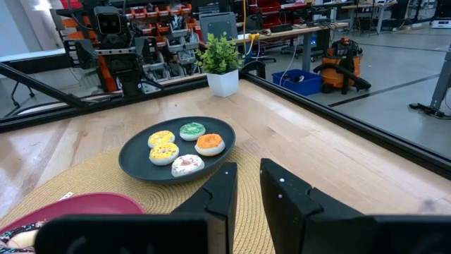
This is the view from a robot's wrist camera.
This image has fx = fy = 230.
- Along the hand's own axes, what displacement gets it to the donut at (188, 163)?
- left by 67 mm, down by 112 mm and forward by 204 mm
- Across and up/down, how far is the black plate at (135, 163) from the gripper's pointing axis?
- left by 159 mm and down by 128 mm
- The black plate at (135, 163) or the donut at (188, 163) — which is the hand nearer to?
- the donut
